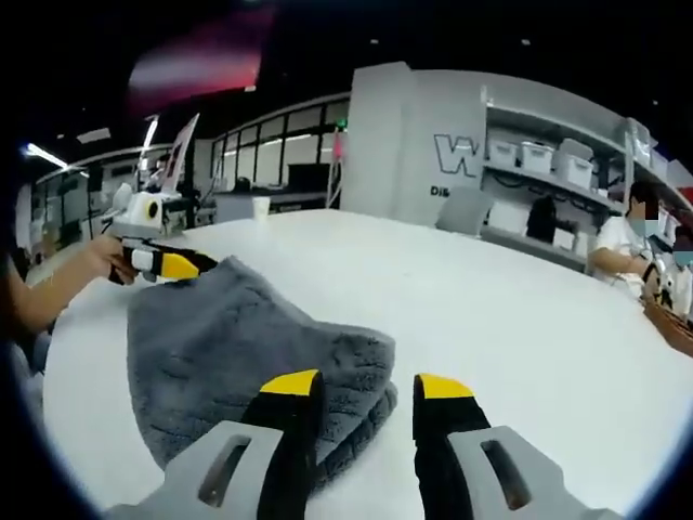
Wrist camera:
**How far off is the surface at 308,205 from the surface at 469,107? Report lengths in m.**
2.23 meters

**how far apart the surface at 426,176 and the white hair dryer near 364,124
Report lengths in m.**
I'd need a view that shows the white hair dryer, and this one doesn't.

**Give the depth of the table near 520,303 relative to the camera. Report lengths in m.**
0.34 meters

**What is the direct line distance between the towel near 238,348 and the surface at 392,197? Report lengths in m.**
2.59 meters

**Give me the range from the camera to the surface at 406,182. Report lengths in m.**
2.55 meters

